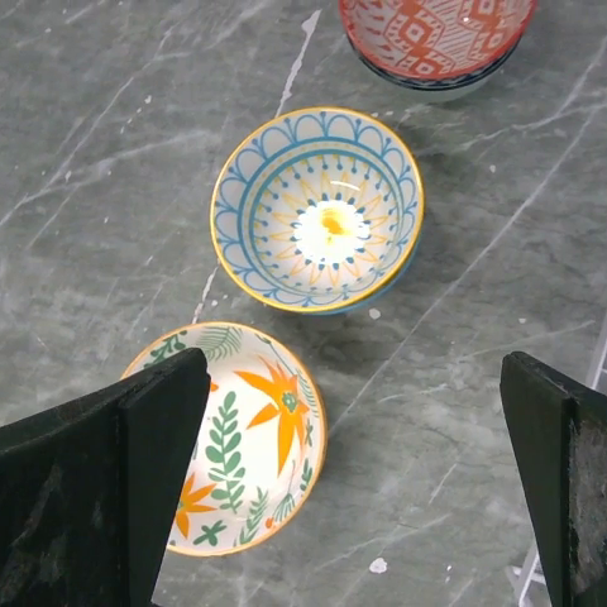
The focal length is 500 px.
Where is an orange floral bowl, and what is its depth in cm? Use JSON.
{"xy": [259, 449], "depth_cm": 30.5}
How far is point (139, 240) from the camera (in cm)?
35.7
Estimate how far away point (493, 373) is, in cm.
32.5
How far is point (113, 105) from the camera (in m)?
0.38
